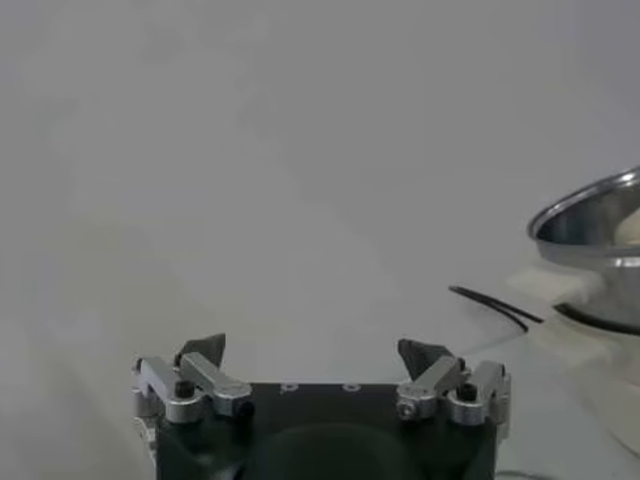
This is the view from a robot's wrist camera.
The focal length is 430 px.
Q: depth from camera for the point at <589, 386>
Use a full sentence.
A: Along the camera's viewing axis, the point at <589, 386> is 43.6cm out.
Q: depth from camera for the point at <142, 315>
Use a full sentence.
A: Along the camera's viewing axis, the point at <142, 315> is 62.3cm out.
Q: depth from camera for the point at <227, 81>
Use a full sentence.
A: Along the camera's viewing axis, the point at <227, 81> is 59.8cm out.
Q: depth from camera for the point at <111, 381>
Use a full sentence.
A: Along the camera's viewing axis, the point at <111, 381> is 62.8cm out.
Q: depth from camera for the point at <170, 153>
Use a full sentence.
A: Along the camera's viewing axis, the point at <170, 153> is 59.9cm out.
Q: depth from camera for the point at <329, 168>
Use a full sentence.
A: Along the camera's viewing axis, the point at <329, 168> is 63.2cm out.
